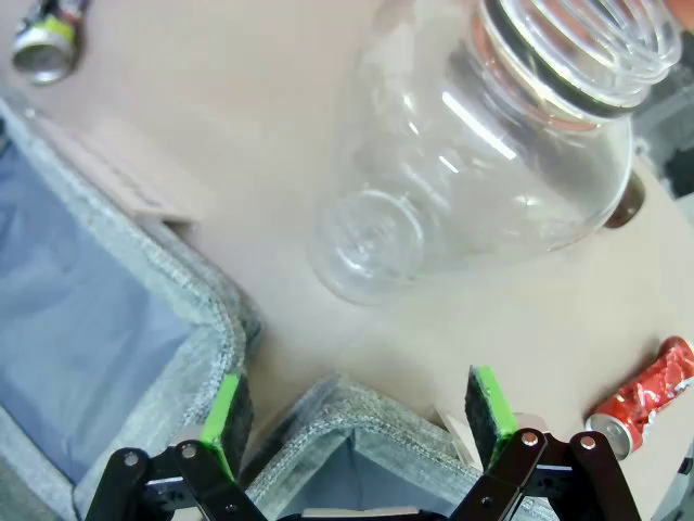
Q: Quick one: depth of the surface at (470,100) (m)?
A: Roughly 0.278 m from the viewpoint.
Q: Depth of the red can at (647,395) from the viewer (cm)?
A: That's 24.6 cm.
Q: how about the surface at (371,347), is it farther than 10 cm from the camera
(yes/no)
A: yes
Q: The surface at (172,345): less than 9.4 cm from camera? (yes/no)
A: no
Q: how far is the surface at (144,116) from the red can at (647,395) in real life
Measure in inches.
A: It comes to 17.9 in.
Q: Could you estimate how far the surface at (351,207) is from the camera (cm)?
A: Its depth is about 26.7 cm.
